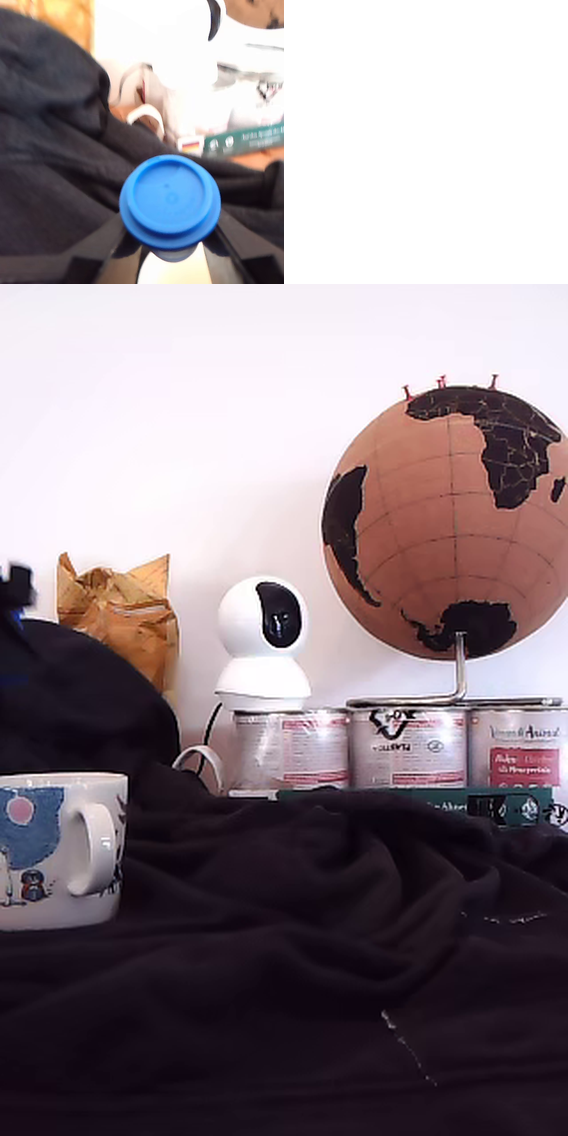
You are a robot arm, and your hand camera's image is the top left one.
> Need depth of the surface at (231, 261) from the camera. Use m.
about 0.081 m
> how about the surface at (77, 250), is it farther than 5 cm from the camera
yes
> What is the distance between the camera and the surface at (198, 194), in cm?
about 9.3 cm
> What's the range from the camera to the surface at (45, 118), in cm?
about 29.5 cm
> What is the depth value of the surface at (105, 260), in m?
about 0.078 m
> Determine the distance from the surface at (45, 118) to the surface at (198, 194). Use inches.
about 9.5 in
